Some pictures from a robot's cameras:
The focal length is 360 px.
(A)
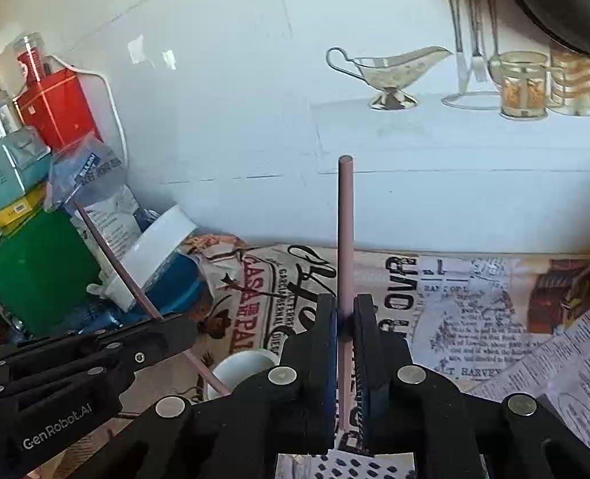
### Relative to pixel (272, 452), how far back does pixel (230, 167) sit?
Around 0.443 metres deeper.

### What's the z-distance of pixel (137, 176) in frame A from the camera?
It's 0.608 metres away.

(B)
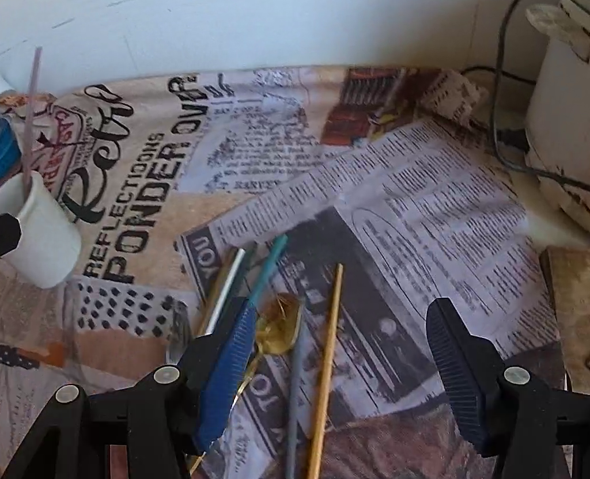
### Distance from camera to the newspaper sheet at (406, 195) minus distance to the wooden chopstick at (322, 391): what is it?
0.091 metres behind.

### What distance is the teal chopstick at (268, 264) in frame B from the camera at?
Maybe 0.292 metres.

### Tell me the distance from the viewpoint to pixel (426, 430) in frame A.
Roughly 0.060 metres from the viewpoint.

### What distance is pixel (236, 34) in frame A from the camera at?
The camera is 0.371 metres from pixel (236, 34) in frame A.

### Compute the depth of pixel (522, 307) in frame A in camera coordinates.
0.392 metres from the camera.

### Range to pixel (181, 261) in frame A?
Somewhere near 0.548 metres.

